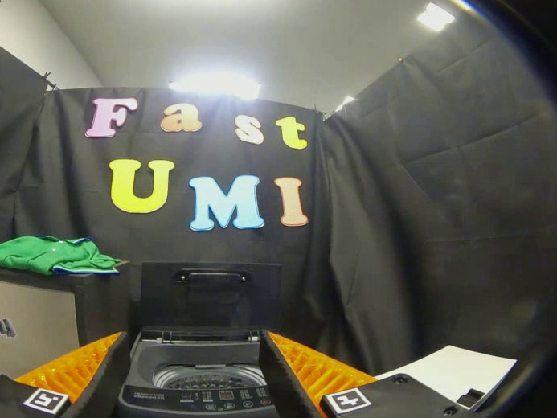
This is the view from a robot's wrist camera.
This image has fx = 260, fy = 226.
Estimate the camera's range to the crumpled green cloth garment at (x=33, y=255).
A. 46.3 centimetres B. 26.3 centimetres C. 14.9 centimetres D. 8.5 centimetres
B.
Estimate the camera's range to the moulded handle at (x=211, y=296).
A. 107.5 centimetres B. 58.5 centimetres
B.
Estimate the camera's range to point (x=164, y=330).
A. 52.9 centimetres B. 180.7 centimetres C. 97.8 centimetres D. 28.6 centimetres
A.
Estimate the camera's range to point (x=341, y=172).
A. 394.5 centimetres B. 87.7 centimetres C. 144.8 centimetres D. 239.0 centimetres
C.
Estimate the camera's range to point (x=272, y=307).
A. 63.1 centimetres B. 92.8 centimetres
A.
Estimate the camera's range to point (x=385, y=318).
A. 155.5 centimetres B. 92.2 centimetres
B.
